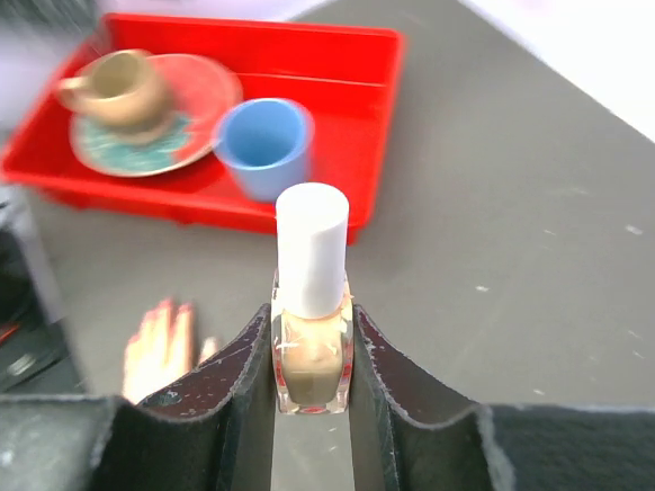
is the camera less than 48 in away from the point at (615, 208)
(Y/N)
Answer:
Y
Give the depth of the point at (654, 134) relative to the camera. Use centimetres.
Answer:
Its depth is about 54.9 cm.
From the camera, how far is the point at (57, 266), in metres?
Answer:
I'd estimate 0.523 m.
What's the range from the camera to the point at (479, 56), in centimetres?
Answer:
About 64.1 cm.
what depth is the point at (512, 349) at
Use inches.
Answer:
17.2 in, roughly.
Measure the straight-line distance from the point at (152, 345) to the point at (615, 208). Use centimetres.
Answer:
~53.3 cm
